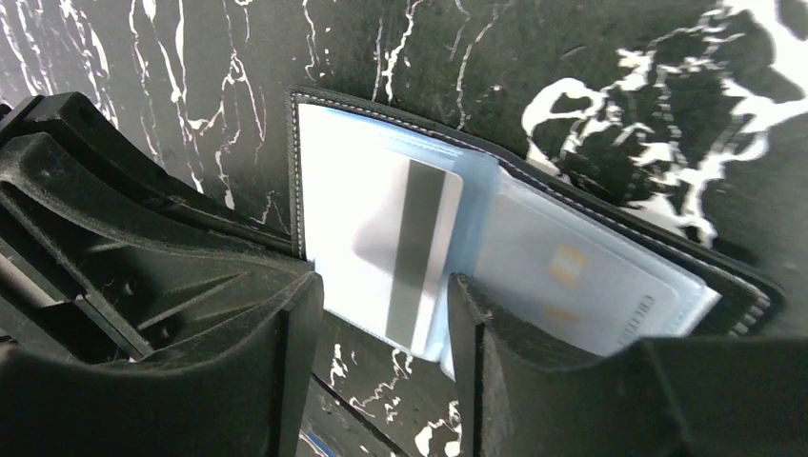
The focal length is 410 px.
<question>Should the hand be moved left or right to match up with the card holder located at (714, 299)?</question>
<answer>Right.</answer>
